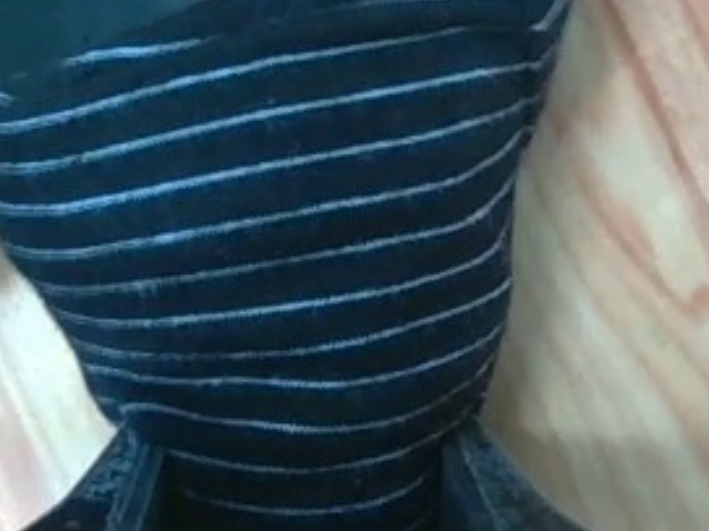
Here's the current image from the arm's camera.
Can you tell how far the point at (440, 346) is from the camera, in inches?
4.8 in
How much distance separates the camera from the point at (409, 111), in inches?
4.5 in
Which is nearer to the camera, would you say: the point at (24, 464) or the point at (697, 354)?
The point at (697, 354)
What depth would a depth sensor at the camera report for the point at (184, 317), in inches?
4.7 in
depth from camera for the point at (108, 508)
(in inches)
4.1 in
